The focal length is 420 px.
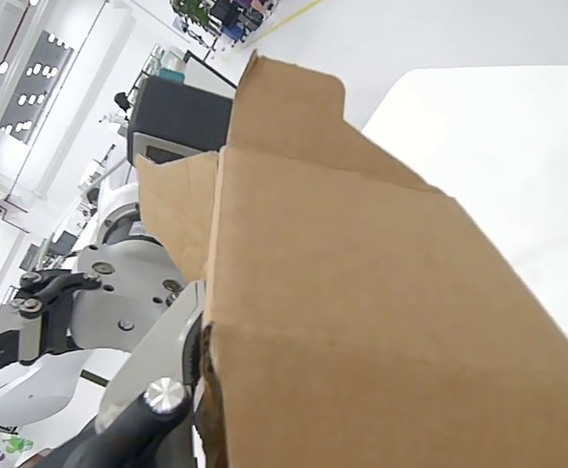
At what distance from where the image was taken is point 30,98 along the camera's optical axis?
5.985 meters

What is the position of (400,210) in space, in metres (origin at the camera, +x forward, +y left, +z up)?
(0.112, -0.029, 0.006)

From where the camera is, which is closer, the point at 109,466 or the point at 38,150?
the point at 109,466

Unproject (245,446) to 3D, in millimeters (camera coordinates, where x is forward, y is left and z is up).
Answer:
(58, 6, -31)

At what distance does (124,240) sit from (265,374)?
0.652 ft

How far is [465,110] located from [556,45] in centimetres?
108.8

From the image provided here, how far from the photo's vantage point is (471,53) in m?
1.571

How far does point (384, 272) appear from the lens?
0.302ft

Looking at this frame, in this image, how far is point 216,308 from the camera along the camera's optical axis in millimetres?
75

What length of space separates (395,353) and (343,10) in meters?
3.250

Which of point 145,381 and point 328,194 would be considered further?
point 328,194

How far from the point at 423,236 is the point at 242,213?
0.044 m

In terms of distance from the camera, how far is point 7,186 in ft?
19.665

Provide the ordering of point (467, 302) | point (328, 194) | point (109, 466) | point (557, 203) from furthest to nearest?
point (557, 203)
point (328, 194)
point (467, 302)
point (109, 466)

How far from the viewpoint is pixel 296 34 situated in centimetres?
360.2

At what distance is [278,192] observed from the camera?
11.0 cm

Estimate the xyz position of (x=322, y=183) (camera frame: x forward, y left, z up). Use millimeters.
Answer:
(117, -9, 14)

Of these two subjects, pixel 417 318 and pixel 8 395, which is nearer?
pixel 417 318

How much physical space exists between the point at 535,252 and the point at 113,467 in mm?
322

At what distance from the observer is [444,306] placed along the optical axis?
8.5cm

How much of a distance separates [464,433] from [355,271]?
0.037 m

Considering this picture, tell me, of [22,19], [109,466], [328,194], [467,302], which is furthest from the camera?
[22,19]

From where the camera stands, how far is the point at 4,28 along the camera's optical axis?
5.702 meters
